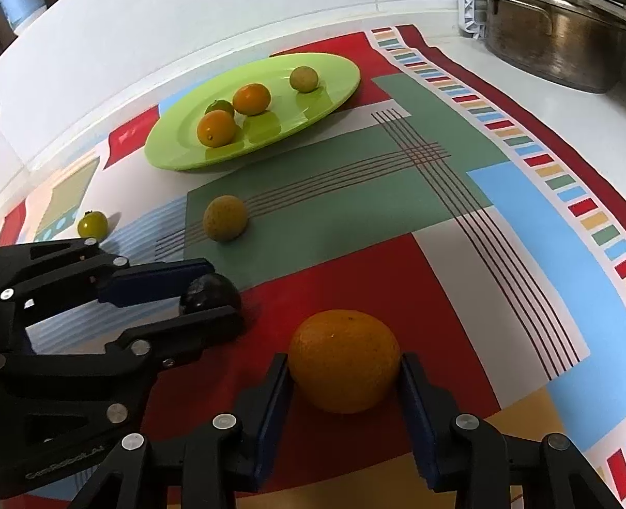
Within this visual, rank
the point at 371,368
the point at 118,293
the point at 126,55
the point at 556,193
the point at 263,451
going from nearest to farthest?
the point at 263,451
the point at 371,368
the point at 118,293
the point at 556,193
the point at 126,55

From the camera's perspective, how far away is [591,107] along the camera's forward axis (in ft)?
0.696

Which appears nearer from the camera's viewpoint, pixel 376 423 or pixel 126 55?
pixel 376 423

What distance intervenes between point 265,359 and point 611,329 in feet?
0.569

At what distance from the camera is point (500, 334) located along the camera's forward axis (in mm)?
120

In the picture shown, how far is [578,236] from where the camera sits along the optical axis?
136 mm

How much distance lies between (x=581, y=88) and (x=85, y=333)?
1.736 ft

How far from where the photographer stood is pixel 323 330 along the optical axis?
10.3cm

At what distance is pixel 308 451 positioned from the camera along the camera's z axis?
11.1cm

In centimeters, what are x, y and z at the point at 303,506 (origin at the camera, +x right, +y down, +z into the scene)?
(-0.6, 9.9, 9.7)

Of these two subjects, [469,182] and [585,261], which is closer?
[585,261]

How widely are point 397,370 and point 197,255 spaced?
0.463ft

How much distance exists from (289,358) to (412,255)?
8.3 centimetres

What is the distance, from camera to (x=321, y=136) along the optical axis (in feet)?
0.776

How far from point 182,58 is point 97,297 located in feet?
1.182

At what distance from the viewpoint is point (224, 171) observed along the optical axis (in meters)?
0.239

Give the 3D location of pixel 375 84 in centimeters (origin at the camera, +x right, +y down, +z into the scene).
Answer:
(5.7, -16.9, 27.9)

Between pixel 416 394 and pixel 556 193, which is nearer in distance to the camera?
pixel 416 394

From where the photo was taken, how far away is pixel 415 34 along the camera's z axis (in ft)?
1.085

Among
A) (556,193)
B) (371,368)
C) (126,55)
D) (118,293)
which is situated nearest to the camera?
(371,368)

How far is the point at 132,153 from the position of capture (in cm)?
32.3

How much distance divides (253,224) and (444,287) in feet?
0.386

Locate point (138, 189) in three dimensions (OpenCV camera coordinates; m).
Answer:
(-0.164, -0.062, 0.264)
